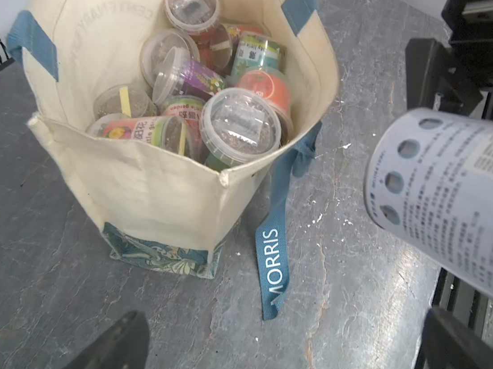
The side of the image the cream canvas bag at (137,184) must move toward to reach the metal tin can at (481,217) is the right.
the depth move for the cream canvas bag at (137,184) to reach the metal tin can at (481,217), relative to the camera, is closer
